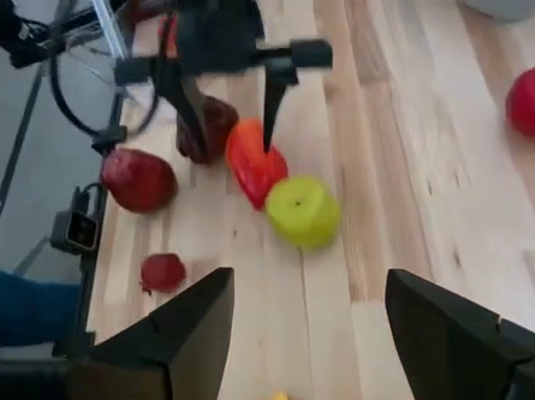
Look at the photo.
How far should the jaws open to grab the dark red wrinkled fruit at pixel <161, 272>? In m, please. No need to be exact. 0.05 m
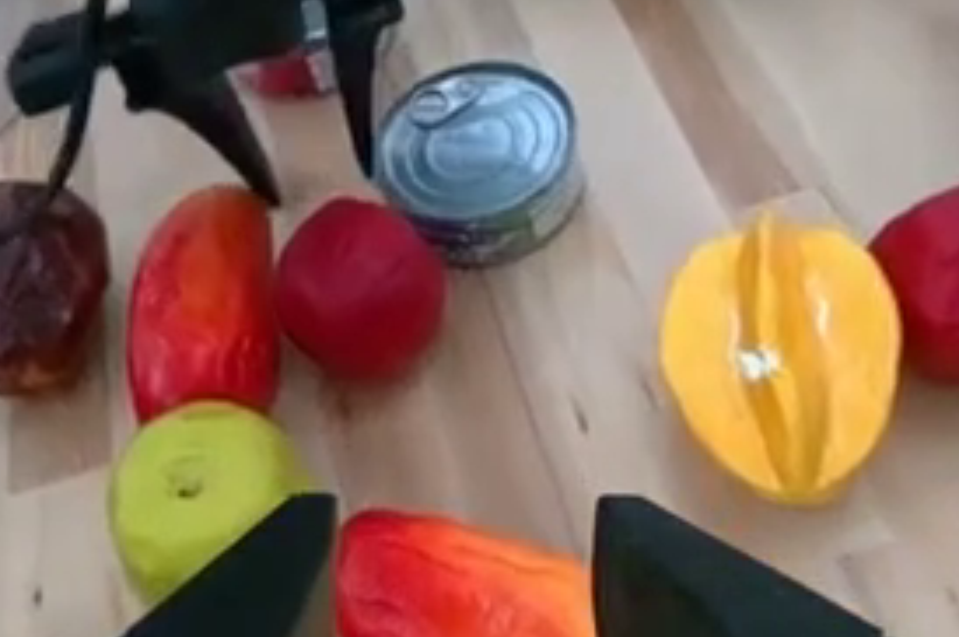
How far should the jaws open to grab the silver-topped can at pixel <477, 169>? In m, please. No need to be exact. 0.08 m
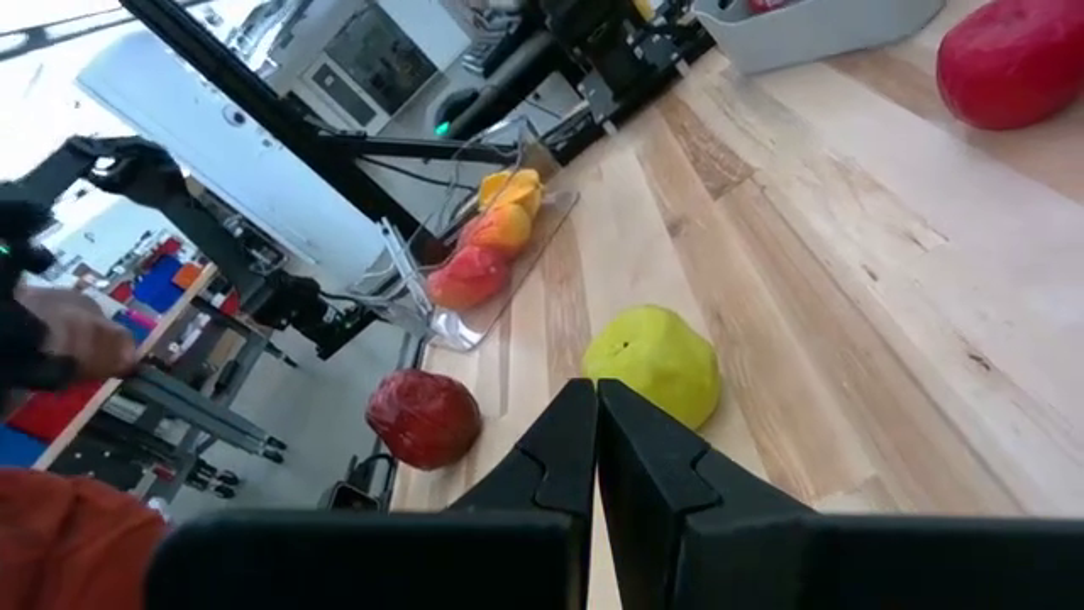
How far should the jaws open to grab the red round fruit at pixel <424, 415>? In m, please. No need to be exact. 0.09 m
